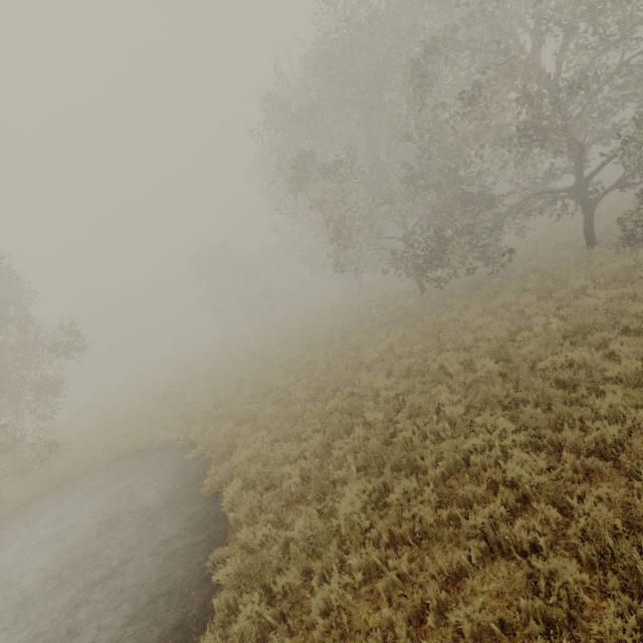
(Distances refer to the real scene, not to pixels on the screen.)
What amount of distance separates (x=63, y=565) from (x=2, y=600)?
1381mm

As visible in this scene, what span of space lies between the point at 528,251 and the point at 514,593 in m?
23.0

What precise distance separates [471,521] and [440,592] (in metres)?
0.95

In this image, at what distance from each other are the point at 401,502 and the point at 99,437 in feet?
61.3

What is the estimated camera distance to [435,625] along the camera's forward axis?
3.77 m

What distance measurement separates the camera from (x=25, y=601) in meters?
7.56

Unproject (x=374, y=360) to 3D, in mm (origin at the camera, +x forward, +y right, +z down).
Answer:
(12617, 2070, 1518)

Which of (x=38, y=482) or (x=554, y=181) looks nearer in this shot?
(x=38, y=482)

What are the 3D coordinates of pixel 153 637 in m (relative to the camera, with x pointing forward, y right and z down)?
(5.28, -2.76, 5.19)

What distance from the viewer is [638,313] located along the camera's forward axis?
26.6 ft

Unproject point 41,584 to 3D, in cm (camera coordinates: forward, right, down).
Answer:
(795, -692, 650)

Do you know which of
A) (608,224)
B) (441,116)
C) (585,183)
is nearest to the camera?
(441,116)

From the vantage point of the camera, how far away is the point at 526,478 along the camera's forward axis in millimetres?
4777

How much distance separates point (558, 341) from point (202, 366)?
26375mm

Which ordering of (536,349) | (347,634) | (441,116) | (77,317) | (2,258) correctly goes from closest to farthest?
(347,634) < (536,349) < (441,116) < (2,258) < (77,317)

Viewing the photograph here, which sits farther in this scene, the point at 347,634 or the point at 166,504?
the point at 166,504

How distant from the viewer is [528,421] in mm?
6109

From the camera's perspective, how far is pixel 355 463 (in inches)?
281

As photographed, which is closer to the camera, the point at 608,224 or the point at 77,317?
the point at 608,224

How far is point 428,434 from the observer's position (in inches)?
282

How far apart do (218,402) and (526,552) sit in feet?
47.1
